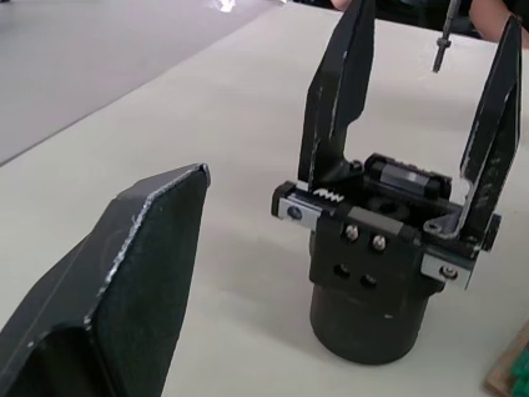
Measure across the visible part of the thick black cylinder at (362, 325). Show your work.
Physical size: about 4.3 cm
Edges: (311, 322), (418, 330)
Apparent size = sqrt((418 - 311)^2 + (330 - 322)^2) = 107 px
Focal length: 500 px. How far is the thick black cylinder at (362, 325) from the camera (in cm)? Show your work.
Depth = focal length * physical size / apparent size = 500 * 4.3 / 107 = 20.1 cm
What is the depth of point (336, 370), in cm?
18.9
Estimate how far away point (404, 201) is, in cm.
19.1
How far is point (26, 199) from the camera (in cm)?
25.2
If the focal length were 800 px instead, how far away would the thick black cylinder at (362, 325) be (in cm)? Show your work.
Depth = focal length * physical size / apparent size = 800 * 4.3 / 107 = 32.1 cm
